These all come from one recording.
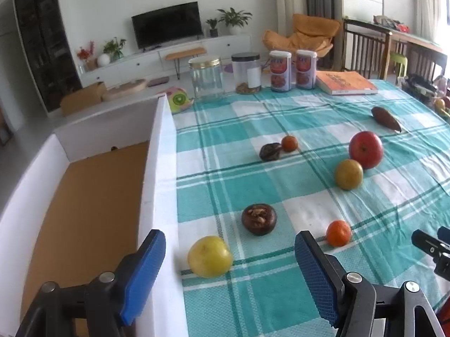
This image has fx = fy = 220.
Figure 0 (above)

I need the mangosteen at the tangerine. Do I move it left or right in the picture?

right

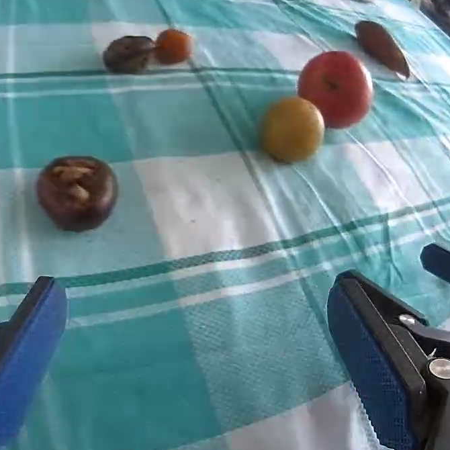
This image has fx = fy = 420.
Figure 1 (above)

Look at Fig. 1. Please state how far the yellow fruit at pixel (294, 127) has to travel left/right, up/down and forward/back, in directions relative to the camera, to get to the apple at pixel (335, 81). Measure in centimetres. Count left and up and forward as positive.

-4.5, 4.2, 3.4

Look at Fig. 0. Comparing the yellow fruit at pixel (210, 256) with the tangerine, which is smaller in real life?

tangerine

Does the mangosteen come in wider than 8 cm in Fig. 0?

No.

